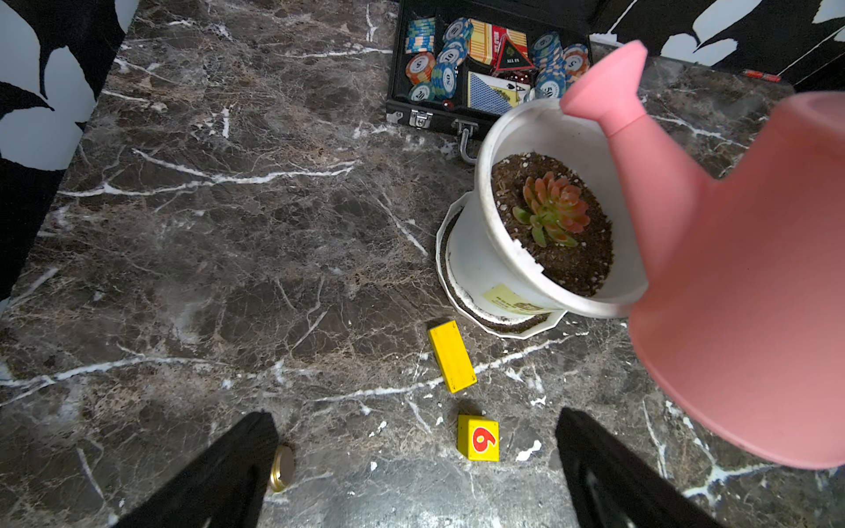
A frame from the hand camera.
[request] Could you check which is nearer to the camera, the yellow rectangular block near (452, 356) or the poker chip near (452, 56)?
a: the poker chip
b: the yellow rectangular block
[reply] b
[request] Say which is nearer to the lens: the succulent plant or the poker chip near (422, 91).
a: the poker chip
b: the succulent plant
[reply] b
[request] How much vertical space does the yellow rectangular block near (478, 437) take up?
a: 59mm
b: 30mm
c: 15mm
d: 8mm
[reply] b
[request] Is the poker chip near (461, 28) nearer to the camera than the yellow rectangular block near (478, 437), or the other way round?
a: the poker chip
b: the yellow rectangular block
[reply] b
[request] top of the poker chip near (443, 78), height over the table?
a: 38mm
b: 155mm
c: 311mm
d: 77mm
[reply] a
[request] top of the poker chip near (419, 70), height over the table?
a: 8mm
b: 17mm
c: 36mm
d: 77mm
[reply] c
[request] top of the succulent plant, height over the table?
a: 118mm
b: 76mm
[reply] a
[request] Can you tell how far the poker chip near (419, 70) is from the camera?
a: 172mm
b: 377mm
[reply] b
